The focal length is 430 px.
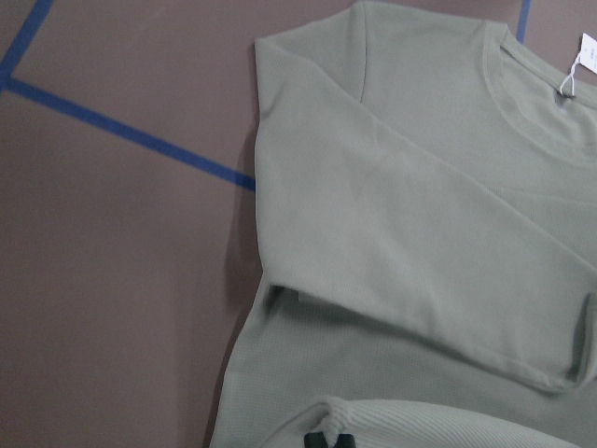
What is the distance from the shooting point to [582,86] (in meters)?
0.448

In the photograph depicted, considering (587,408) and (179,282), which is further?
(587,408)

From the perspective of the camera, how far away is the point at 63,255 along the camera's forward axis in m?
0.277

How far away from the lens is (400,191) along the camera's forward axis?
1.161 feet

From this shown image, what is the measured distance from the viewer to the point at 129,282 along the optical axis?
0.938 feet

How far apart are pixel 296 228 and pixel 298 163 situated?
5.2 cm

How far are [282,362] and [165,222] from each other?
0.412 ft

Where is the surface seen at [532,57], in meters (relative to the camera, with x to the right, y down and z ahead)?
(0.235, -0.171, 0.436)

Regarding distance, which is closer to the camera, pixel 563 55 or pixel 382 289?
pixel 382 289

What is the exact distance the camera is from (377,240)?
13.20 inches

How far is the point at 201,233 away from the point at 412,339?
17.4cm

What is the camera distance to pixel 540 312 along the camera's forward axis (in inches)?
14.60

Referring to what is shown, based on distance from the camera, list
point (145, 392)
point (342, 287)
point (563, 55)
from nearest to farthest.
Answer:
point (145, 392) < point (342, 287) < point (563, 55)

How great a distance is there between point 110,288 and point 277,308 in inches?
4.37

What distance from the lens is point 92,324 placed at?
27.4cm

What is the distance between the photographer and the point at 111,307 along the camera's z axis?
27.9 centimetres

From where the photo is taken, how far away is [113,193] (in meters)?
0.295

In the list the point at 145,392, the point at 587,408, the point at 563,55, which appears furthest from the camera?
the point at 563,55

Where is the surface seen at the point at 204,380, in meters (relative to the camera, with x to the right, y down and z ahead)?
(-0.062, 0.101, 0.286)

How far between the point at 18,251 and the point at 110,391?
10.4 cm

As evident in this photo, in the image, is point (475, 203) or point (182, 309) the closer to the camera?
point (182, 309)

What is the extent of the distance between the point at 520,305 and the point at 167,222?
0.294m

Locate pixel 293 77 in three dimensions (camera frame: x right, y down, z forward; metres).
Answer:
(-0.004, -0.120, 0.349)
